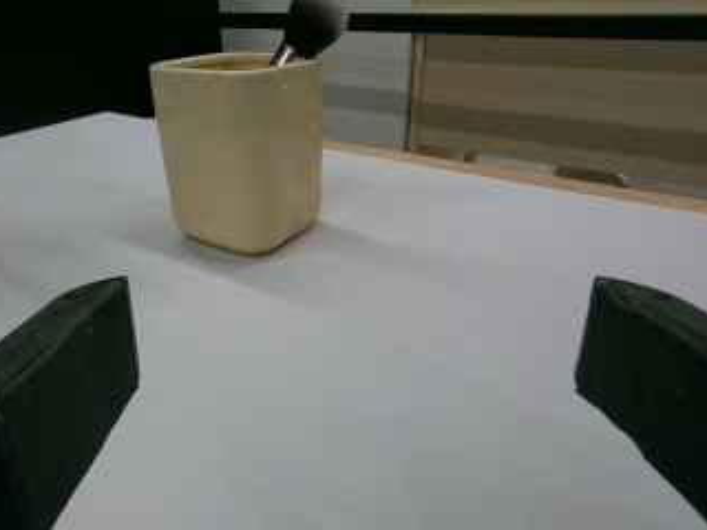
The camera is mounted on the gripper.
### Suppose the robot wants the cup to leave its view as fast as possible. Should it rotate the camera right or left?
right

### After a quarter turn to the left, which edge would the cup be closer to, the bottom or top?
bottom

